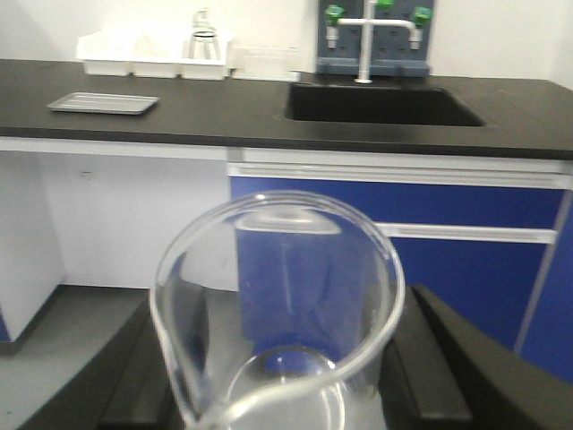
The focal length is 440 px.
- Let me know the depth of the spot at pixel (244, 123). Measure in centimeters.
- roughly 107.7 cm
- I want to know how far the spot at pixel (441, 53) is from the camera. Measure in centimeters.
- roughly 160.9 cm
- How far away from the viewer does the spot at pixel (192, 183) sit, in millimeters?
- roughly 1416 mm
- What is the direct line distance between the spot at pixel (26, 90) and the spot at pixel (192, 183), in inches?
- roughly 21.4 in
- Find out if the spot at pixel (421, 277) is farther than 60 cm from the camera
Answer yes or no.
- yes
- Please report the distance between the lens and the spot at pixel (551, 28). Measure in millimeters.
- roughly 1550 mm
